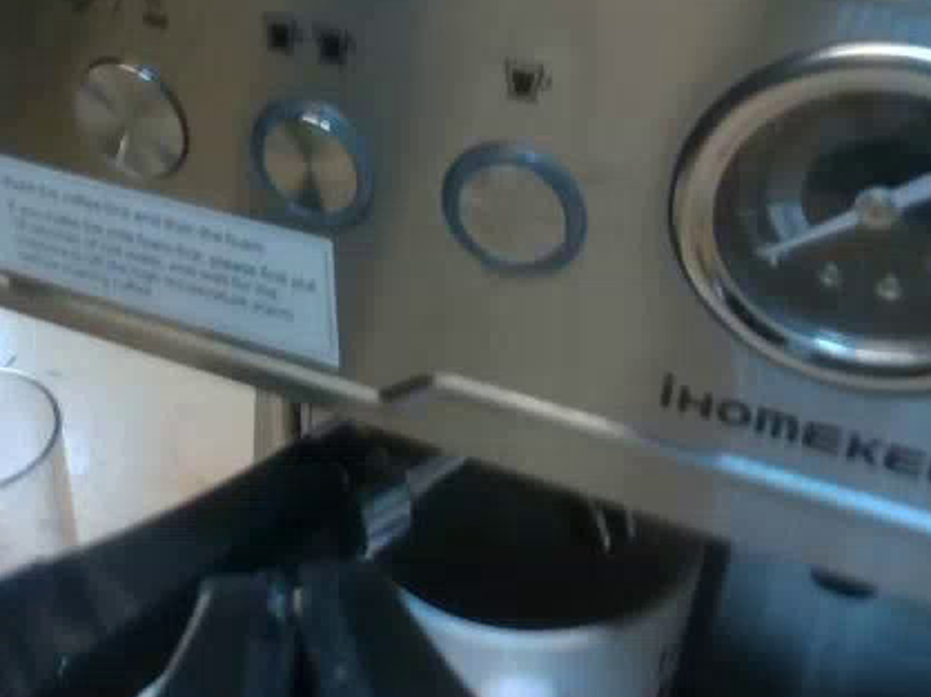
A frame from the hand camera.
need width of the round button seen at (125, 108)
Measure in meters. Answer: From the image, the width of the round button seen at (125, 108) is estimated at 0.019 meters.
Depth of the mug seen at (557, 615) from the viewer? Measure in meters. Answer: In this image, the depth of the mug seen at (557, 615) is roughly 0.283 meters.
